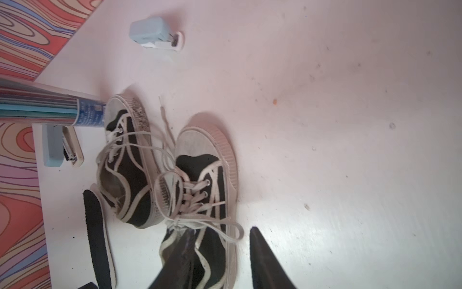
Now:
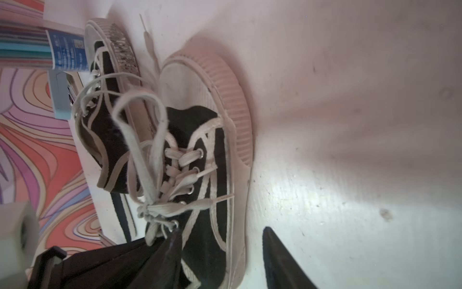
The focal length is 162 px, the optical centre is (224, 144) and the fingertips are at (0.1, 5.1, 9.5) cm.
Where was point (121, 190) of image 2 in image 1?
[135, 219]
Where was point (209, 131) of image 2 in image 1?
[214, 168]
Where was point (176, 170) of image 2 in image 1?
[190, 195]
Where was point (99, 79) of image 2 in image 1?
[123, 135]
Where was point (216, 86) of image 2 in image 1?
[217, 143]
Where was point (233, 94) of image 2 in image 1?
[226, 147]
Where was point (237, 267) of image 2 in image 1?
[231, 266]
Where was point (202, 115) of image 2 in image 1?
[209, 159]
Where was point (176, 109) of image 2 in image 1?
[190, 156]
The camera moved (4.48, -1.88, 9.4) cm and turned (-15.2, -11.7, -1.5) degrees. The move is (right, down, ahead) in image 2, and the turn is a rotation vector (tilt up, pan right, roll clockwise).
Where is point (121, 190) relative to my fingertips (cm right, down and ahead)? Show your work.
Same point in image 1: (135, 219)
Lens distortion: small
Corrected for the turn = (135, 219) rotated by (15.2, 11.7, 1.5) degrees = (178, 166)
Shift in x = 178 - 121 = 57 px
Pixels from centre = 178 - 224 = -46 px
Depth = (focal length * move right - pixels from centre * move ahead) / shift = (162 * 4.48 - (-46) * 9.4) / 57 = (725.76 - (-432.4)) / 57 = 1158.16 / 57 = 20.3 cm
Right of the camera ~ -12.9 cm
Down from the camera ~ 5.4 cm
Offset = (right, down, depth) - fingertips = (-12.9, 5.4, 20.3) - (0.1, 5.1, 9.5) = (-13.0, 0.3, 10.8) cm
Between the fingers? no
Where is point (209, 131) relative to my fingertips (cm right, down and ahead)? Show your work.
Same point in image 1: (214, 168)
Lens distortion: small
Corrected for the turn = (214, 168) rotated by (15.2, 11.7, 1.5) degrees = (247, 125)
Shift in x = 247 - 209 = 38 px
Pixels from centre = 247 - 224 = 23 px
Depth = (focal length * move right - pixels from centre * move ahead) / shift = (162 * 4.48 - 23 * 9.4) / 38 = (725.76 - 216.2) / 38 = 509.56 / 38 = 13.4 cm
Right of the camera = (x - centre x) * depth / focal length = (209 - 224) * 13.4 / 162 = -1.2 cm
Down from the camera = (y - centre y) * depth / focal length = (131 - 144) * 13.4 / 162 = -1.1 cm
Offset = (right, down, depth) - fingertips = (-1.2, -1.1, 13.4) - (0.1, 5.1, 9.5) = (-1.3, -6.2, 3.9) cm
Between the fingers? no
